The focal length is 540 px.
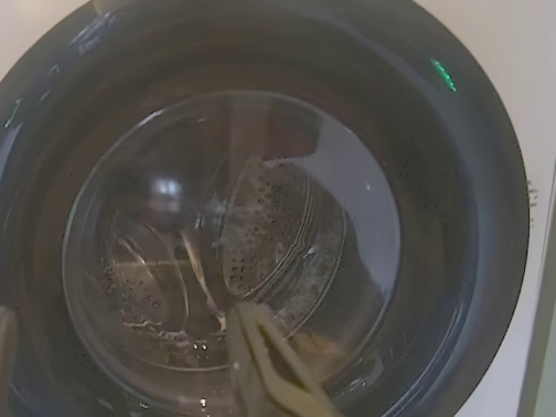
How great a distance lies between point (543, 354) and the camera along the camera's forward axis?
630mm

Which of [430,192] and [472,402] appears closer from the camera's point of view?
[430,192]

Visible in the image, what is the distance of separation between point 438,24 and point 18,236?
36.2 cm

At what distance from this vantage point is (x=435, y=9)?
0.486 meters

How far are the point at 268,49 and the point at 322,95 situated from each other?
6.0cm

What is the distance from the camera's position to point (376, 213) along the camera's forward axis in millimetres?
507

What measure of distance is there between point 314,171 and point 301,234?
0.058m

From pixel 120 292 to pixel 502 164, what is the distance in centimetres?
33.3

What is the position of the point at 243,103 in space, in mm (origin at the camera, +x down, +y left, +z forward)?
(-85, 29, 456)

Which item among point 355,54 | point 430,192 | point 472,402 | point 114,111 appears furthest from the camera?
point 472,402

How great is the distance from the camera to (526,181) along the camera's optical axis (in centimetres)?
50.1

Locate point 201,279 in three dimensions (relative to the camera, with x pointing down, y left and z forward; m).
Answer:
(0.065, 0.069, 0.493)

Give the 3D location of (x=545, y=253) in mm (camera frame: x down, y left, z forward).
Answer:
(46, -252, 596)

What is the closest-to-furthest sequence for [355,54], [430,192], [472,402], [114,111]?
1. [114,111]
2. [355,54]
3. [430,192]
4. [472,402]

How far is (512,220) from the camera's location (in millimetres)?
504

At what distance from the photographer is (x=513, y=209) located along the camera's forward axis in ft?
1.648

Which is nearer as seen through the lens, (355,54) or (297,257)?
(355,54)

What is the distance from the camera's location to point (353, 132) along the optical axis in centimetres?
48.0

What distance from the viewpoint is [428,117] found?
0.476 metres

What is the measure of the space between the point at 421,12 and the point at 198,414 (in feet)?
1.262

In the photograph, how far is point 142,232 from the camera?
46.1 cm

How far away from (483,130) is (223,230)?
0.220 meters

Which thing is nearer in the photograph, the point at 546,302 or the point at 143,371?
the point at 143,371
